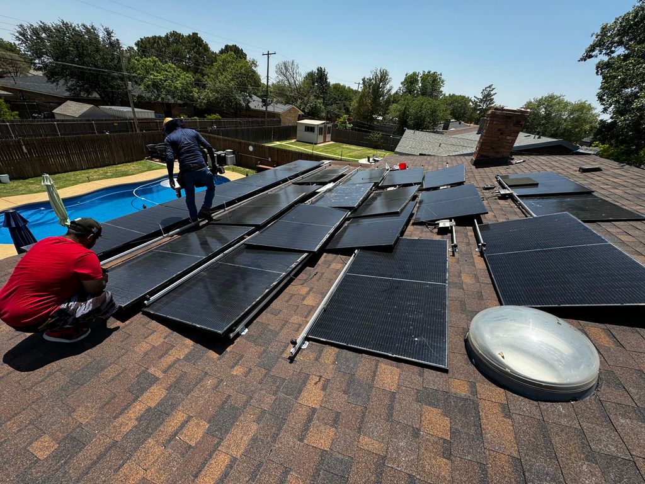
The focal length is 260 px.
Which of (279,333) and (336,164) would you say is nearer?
(279,333)

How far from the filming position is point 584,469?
6.68 ft

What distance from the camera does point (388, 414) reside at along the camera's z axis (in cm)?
265

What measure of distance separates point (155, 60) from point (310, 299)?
2944 inches

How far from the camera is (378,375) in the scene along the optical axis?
3057 mm

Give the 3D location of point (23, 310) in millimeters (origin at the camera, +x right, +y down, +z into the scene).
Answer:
(-3648, 834, 3141)

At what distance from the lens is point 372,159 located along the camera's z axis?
21359 mm

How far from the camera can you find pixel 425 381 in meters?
2.94

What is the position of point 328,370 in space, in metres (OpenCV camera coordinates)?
(0.07, 1.59, 3.19)

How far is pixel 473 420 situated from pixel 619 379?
5.30 ft

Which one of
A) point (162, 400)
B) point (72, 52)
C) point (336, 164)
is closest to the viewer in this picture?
point (162, 400)

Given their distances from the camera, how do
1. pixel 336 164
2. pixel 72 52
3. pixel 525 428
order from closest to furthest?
pixel 525 428, pixel 336 164, pixel 72 52

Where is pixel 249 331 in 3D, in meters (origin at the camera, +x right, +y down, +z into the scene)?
(-1.11, 1.36, 3.92)

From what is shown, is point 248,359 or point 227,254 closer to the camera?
point 248,359

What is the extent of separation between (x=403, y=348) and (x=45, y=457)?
12.2ft

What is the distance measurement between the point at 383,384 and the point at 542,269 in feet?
10.8

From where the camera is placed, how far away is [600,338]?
3.14 meters

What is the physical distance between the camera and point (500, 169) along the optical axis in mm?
11578

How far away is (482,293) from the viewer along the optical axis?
428 centimetres

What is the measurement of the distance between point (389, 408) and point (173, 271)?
165 inches

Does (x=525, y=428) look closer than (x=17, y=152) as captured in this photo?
Yes

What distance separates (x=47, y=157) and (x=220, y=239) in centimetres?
2568

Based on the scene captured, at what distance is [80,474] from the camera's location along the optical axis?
2.27 metres
